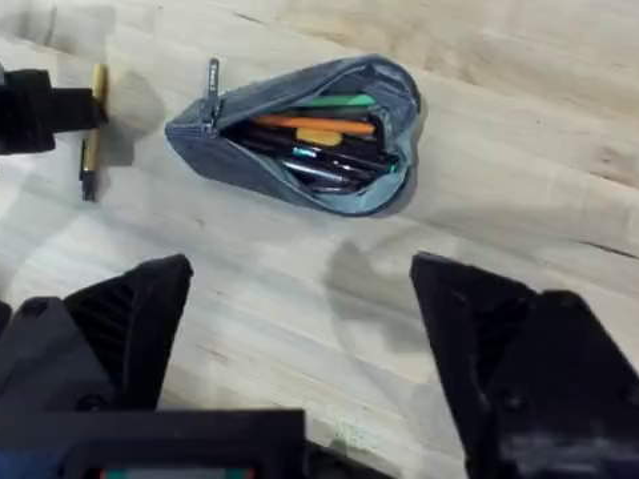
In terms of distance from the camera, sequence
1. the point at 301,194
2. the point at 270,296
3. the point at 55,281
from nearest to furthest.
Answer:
the point at 301,194 → the point at 270,296 → the point at 55,281

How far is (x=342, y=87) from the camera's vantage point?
16.85 inches

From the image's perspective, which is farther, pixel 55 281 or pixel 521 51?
pixel 55 281

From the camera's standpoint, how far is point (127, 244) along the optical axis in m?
0.514

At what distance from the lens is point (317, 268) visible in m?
0.484

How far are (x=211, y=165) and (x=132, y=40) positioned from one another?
181 mm

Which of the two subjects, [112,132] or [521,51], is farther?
[112,132]

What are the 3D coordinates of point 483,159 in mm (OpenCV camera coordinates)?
(151, -75, 456)

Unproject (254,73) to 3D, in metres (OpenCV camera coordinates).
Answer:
(-0.065, -0.167, 0.484)

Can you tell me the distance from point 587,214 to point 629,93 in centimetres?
11.0

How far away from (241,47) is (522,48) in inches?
10.45

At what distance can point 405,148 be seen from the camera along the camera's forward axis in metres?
0.431

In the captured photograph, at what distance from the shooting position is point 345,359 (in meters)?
0.484

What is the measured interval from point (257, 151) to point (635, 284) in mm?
357

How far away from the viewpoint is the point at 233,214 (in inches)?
19.48

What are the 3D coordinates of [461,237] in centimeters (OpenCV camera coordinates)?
(13.2, -0.2, 46.2)

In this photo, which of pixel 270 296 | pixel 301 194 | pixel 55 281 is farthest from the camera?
pixel 55 281

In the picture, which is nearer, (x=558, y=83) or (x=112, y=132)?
(x=558, y=83)

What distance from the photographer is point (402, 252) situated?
18.54 inches

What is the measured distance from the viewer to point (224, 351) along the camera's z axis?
0.503 meters

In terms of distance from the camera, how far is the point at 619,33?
0.434 meters

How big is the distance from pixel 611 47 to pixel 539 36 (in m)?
0.060

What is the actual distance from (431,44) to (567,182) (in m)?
0.177
